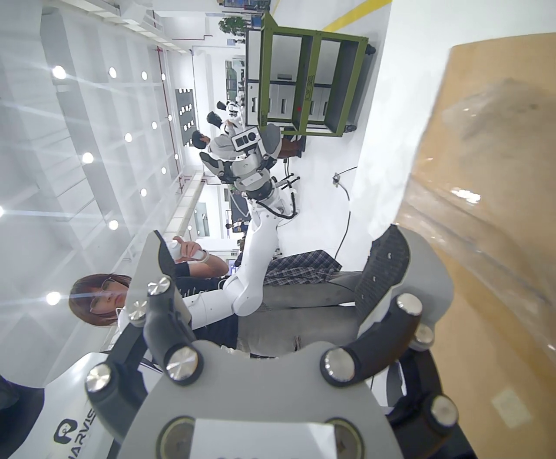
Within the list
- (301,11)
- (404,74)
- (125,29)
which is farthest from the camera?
(125,29)

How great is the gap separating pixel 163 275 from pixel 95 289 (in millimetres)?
892

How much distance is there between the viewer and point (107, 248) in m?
4.346

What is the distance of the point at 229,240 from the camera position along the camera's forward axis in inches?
210.54

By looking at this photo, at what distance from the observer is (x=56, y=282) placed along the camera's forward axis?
3.434 m

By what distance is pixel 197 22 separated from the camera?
14.695ft

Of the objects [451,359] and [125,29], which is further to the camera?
[125,29]

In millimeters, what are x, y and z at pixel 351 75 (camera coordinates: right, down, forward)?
(520, -942, 1273)

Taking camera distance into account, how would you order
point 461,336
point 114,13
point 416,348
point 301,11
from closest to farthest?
point 416,348
point 461,336
point 301,11
point 114,13

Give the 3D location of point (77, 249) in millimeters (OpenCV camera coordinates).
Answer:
(-3633, 502, 3787)

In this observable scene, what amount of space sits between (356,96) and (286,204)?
1436mm

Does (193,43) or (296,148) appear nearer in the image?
(296,148)

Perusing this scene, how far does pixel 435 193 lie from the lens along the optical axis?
0.500ft

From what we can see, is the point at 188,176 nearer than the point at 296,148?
No

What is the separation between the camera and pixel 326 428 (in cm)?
4.5

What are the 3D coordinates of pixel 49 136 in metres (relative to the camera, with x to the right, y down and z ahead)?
(-3.612, -1.425, 3.156)

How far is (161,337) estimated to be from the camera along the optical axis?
0.065 metres

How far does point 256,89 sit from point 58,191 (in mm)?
4017

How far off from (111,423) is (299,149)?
3000 mm

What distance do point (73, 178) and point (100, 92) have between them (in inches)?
69.07

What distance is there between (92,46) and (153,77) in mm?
1664

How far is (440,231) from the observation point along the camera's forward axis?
0.152m

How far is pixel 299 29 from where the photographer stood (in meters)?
1.150
